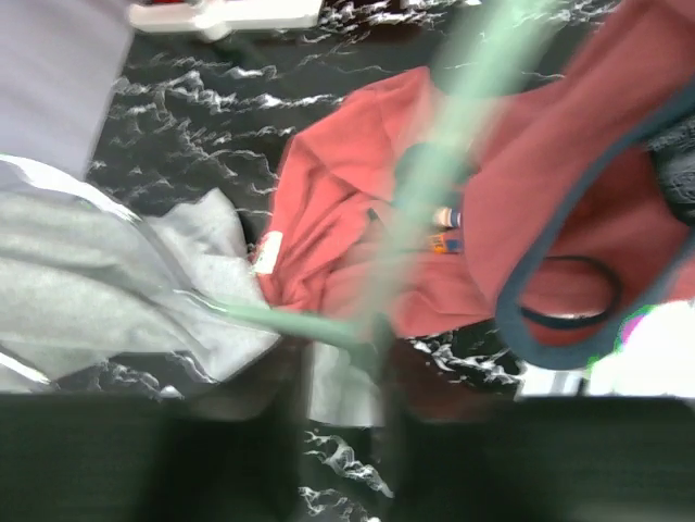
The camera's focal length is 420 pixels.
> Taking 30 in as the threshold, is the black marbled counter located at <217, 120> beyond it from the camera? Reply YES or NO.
NO
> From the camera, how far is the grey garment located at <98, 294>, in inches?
about 15.7 in
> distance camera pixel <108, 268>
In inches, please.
about 16.5 in
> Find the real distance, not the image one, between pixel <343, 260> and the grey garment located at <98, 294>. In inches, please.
about 9.2 in
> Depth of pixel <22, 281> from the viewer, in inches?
about 14.2 in
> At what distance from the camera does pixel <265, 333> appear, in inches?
about 16.4 in
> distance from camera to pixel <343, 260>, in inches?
about 16.0 in
